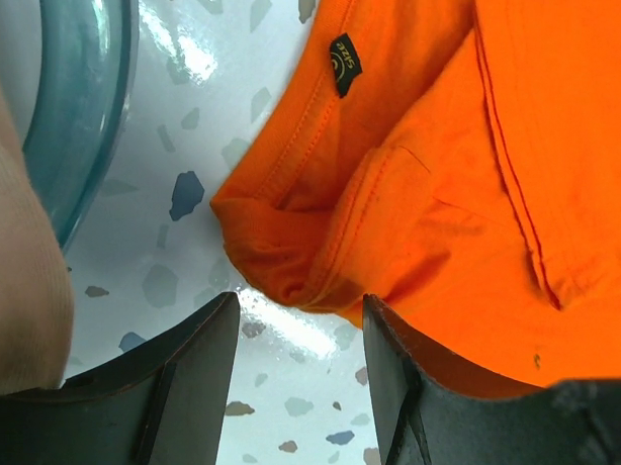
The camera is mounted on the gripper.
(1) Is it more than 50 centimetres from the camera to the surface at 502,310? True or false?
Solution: false
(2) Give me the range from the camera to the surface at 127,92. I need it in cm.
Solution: 15.3 centimetres
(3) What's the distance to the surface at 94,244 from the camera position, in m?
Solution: 0.163 metres
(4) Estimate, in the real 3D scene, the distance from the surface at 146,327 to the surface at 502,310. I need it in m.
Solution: 0.183 metres
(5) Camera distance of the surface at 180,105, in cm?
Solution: 15.8 centimetres
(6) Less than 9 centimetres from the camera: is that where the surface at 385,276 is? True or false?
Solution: false
